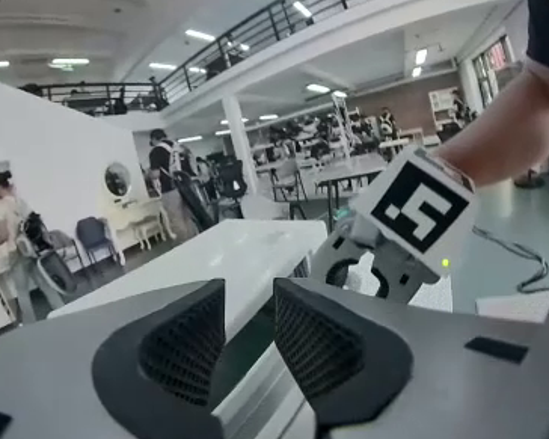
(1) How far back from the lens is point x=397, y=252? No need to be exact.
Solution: 0.19 m.
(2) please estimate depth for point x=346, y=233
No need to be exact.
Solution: 0.21 m.
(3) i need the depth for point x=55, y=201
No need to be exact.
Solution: 2.20 m.
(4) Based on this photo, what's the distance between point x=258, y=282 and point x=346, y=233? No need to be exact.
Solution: 0.14 m.
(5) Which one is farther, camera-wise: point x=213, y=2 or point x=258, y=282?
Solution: Point x=213, y=2.
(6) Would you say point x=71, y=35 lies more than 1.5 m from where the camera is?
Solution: Yes.
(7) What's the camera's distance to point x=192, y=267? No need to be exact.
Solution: 0.37 m.
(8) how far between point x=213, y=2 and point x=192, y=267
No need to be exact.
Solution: 4.81 m.
